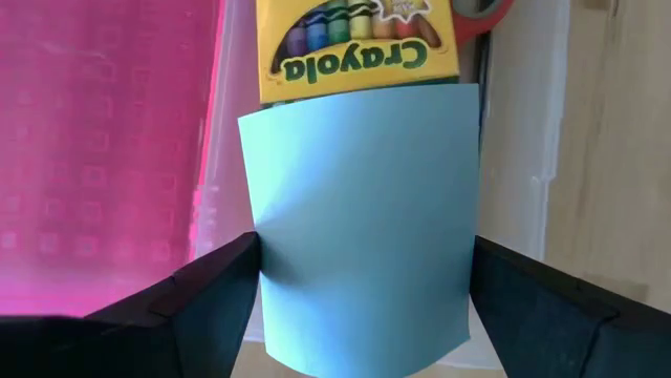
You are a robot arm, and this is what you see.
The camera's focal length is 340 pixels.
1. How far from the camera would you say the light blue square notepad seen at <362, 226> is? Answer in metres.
~0.081 m
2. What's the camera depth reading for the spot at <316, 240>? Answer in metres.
~0.085 m
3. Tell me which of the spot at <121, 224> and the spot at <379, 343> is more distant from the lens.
the spot at <121, 224>
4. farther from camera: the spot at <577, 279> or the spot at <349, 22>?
the spot at <349, 22>
